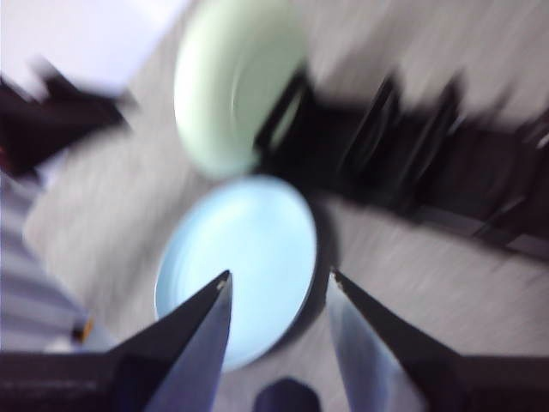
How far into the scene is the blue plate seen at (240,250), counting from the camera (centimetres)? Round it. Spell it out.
forty-three centimetres
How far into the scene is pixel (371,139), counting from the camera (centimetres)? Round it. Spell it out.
thirty-seven centimetres
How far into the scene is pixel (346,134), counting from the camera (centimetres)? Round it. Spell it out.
forty-two centimetres
